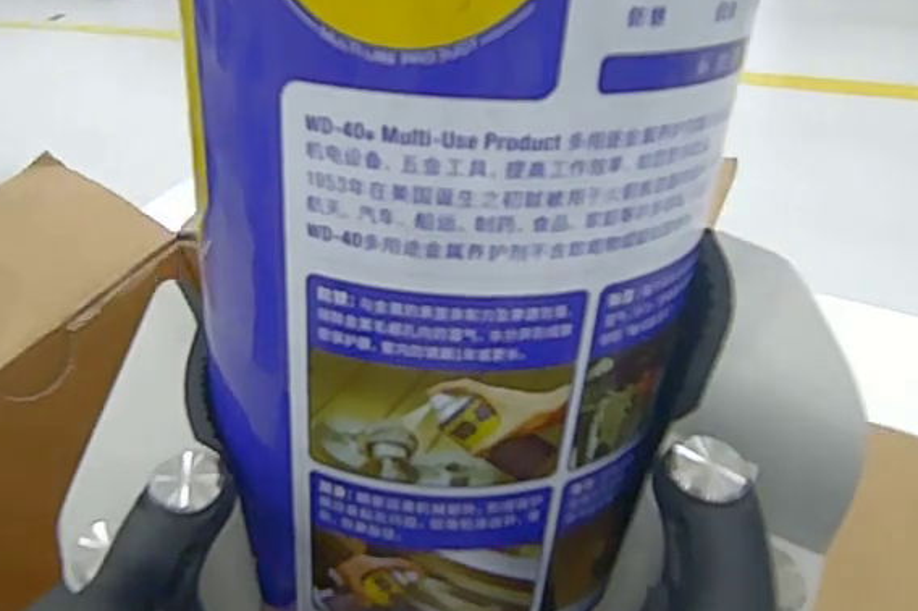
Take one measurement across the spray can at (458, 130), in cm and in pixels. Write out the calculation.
True span ~ 5.5 cm
Endpoints: (194, 130), (724, 130)
Span in the image = 724 - 194 = 530 px
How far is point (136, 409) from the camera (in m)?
0.102
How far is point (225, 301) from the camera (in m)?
0.087
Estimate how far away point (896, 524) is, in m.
0.236
